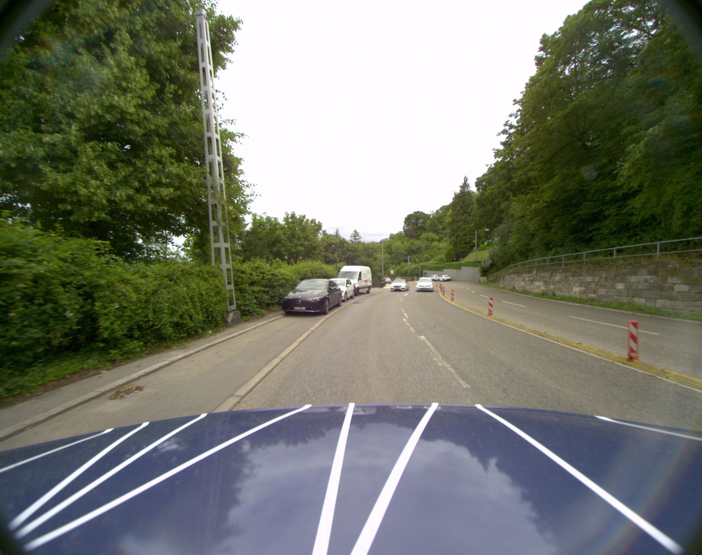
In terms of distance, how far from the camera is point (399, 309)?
12364mm

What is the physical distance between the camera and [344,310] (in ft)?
41.3

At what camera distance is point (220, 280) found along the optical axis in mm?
7336

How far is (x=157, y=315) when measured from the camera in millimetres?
4937

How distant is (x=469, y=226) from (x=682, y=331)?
70.4 metres

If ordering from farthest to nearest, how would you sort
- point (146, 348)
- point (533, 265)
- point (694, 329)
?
point (533, 265) → point (694, 329) → point (146, 348)

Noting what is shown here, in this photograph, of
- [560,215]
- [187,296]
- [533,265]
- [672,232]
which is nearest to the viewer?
[187,296]

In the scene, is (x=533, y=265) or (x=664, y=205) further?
(x=533, y=265)

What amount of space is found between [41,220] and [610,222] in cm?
2293

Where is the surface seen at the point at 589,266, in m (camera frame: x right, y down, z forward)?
(14.95, -0.85, 15.56)

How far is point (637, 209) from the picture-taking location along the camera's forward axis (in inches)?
478

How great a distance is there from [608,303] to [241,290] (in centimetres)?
1644

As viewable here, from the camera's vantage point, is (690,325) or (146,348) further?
(690,325)

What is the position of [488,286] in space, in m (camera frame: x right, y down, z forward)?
(18.89, 0.80, 34.18)

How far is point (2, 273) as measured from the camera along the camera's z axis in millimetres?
3173

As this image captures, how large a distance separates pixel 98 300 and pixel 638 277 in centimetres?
1767

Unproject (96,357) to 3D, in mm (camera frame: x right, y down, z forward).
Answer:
(-4580, 1371, 4410)

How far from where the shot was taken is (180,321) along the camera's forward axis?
5510mm

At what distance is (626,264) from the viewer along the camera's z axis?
1267 centimetres

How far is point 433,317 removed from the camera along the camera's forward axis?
32.3 ft

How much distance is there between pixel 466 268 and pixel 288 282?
167ft

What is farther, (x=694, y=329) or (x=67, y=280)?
(x=694, y=329)

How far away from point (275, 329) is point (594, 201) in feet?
70.5
